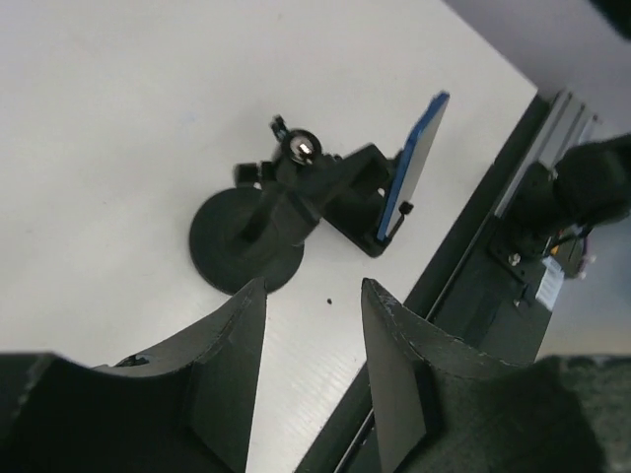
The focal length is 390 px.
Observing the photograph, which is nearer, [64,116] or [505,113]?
[64,116]

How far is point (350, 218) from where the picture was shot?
42.4 cm

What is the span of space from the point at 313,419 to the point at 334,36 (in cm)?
47.7

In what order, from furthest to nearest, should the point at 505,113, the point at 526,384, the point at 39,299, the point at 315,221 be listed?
1. the point at 505,113
2. the point at 39,299
3. the point at 315,221
4. the point at 526,384

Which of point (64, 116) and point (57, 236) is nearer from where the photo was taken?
point (57, 236)

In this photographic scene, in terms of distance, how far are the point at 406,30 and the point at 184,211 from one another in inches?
17.59

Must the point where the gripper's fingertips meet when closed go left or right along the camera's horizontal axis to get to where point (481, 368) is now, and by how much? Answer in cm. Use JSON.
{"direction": "right", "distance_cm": 3.0}

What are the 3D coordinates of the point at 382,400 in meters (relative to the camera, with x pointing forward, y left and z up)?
(0.102, -0.017, -0.042)

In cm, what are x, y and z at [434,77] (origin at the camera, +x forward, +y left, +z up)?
(56.9, -17.3, 24.5)

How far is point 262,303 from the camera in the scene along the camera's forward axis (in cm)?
14.0

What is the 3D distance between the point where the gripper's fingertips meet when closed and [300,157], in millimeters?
106

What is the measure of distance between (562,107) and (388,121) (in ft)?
1.194

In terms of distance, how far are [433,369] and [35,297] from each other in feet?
1.148

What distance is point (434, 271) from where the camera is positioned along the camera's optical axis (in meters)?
0.455

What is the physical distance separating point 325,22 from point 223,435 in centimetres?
56.7

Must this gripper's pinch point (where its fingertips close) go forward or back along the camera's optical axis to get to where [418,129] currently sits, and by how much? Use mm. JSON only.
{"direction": "forward", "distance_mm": 133}

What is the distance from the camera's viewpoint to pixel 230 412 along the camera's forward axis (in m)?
0.089

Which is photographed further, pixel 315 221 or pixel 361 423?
pixel 361 423

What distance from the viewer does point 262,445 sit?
0.330 metres

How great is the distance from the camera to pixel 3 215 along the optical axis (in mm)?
321

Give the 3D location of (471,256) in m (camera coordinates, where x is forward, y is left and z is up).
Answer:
(0.474, -0.189, -0.017)

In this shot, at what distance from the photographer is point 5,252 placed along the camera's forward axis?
1.026 ft

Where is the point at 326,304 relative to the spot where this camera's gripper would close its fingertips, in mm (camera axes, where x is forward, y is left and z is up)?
(244, -11, -45)

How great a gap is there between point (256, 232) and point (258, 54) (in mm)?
248

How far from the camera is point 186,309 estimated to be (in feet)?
1.134

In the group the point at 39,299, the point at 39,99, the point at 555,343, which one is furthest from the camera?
the point at 555,343

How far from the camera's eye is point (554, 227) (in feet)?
1.567
